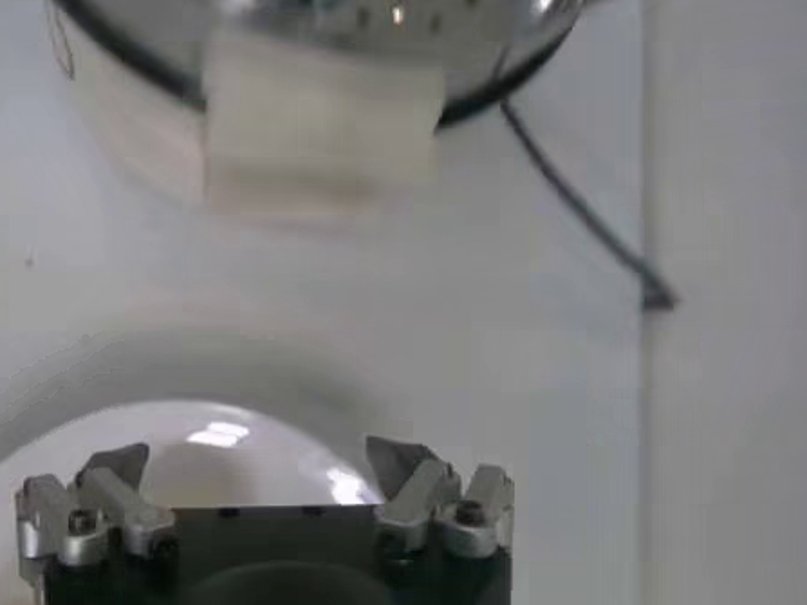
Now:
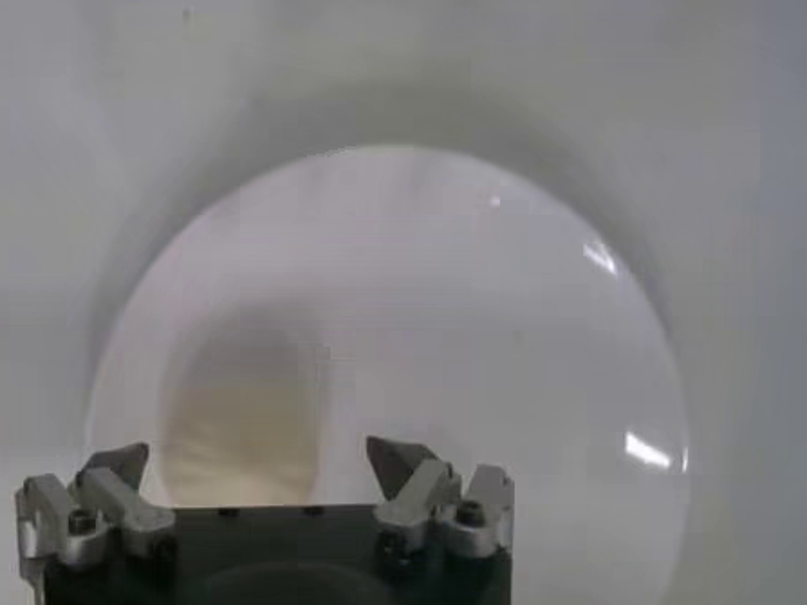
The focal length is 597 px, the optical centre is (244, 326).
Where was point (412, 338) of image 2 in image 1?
hidden
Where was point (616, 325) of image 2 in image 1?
hidden
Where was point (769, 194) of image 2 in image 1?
[505, 451]
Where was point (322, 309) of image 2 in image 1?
hidden
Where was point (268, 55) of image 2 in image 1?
[92, 301]
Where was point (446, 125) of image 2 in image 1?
[239, 374]
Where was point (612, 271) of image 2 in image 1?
hidden
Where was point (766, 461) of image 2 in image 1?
out of view
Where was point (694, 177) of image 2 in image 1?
[444, 433]
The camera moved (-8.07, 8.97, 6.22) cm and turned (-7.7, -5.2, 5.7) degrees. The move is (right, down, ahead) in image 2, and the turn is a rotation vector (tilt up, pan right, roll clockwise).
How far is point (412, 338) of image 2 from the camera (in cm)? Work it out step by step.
Match in image 1: hidden, so can't triangulate
Depth ≈ 32.2 cm
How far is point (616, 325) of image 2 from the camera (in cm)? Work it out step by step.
Match in image 1: hidden, so can't triangulate
Depth ≈ 31.8 cm
